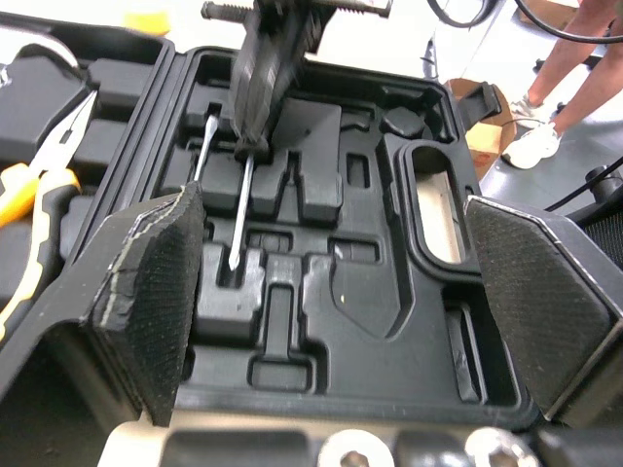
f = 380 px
A string stretched from pixel (264,190) to pixel (375,167) would measure eight centimetres.
By my estimate, pixel (455,369) is seventeen centimetres from the camera.
The range from the camera to pixel (18,161) is twenty-two centimetres.
Relative to the camera, pixel (264,415) sits at a depth of fifteen centimetres.
